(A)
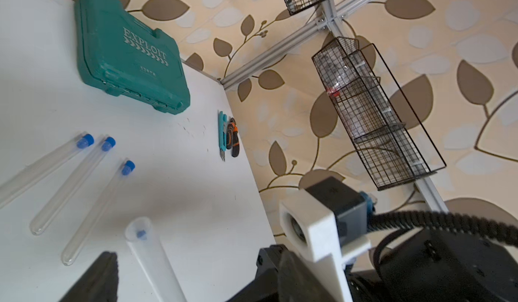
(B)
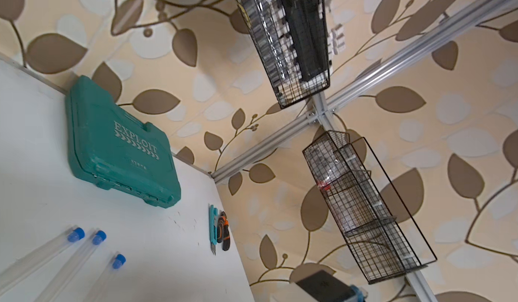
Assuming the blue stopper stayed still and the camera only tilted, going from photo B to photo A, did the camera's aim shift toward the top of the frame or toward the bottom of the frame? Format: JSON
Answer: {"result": "toward the bottom of the frame"}
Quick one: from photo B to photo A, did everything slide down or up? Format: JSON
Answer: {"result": "up"}
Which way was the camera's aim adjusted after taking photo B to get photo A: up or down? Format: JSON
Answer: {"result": "down"}
